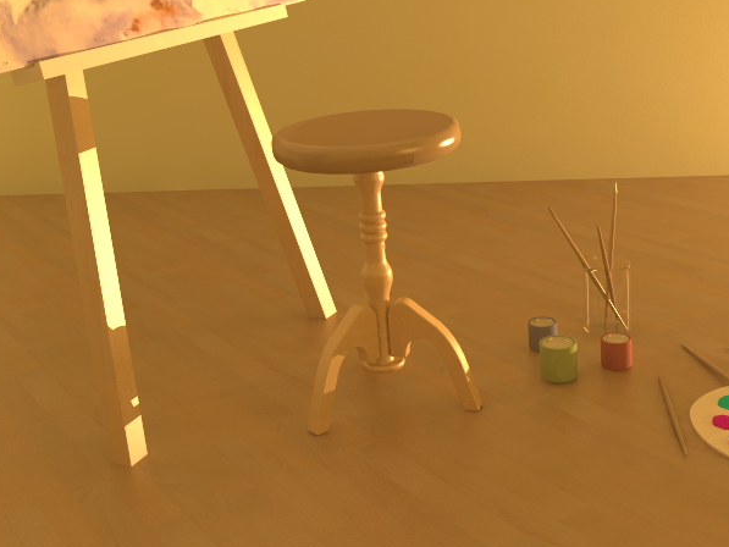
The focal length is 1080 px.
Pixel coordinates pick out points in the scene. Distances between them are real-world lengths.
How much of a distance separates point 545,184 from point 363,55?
2.44 ft

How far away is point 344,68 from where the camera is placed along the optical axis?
144 inches

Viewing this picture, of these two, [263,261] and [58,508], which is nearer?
[58,508]

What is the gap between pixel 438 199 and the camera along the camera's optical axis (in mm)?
3519

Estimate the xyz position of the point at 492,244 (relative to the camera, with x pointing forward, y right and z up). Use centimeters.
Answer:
(303, 36, 8)

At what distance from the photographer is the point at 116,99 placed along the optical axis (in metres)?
3.85

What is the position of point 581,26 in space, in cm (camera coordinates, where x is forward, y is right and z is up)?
(345, 69, 79)

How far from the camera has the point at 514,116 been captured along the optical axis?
3.59 metres

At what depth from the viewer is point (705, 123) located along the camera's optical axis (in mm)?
3474

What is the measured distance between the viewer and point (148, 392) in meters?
2.27

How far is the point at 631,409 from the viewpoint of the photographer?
6.70 ft

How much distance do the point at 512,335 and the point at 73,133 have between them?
1056 mm

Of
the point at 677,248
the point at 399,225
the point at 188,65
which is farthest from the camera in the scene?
the point at 188,65

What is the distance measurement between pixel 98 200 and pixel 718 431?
3.85ft

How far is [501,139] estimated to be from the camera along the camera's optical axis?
3.62 metres

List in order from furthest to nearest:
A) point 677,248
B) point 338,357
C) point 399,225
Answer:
1. point 399,225
2. point 677,248
3. point 338,357

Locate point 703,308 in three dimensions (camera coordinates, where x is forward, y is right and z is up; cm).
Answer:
(248, 76, -8)

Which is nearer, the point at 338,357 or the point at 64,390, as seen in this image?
the point at 338,357

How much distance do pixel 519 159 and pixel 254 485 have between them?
203cm

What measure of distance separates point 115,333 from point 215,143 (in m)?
1.95

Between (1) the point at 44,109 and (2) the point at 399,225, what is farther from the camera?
(1) the point at 44,109

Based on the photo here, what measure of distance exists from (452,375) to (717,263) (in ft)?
3.31

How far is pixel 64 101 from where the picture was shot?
75.4 inches
